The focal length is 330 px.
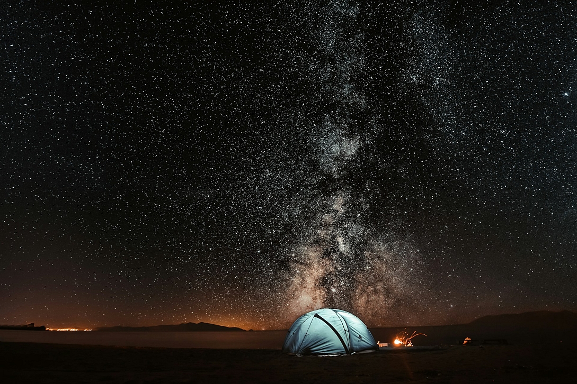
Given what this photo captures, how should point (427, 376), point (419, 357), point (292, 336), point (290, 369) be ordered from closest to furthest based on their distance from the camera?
point (427, 376), point (290, 369), point (419, 357), point (292, 336)

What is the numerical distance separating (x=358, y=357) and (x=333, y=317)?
192cm

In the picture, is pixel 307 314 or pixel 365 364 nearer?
pixel 365 364

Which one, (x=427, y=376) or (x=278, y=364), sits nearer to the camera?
(x=427, y=376)

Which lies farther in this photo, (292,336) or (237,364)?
(292,336)

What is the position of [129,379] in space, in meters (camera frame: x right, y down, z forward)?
(-3.38, 3.99, 7.09)

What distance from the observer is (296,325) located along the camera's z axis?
13398 mm

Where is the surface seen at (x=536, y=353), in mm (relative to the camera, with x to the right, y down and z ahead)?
(8257, 5390, 11109)

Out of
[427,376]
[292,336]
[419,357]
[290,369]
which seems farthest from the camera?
[292,336]

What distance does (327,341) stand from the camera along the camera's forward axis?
12133 mm

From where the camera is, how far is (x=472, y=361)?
9.77 meters

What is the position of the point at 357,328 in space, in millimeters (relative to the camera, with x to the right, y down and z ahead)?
(2702, 5351, 13086)

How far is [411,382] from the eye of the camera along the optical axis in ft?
22.4

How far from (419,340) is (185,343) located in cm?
3135

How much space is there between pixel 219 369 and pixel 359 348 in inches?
230

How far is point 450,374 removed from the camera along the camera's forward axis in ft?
25.4

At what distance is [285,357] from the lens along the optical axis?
38.7 feet

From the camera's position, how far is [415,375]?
7.56 m

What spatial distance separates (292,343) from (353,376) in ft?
18.1

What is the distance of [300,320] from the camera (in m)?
13.5

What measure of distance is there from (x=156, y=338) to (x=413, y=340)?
4786 cm

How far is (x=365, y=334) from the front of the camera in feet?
43.5

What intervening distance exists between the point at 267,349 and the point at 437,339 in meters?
39.7
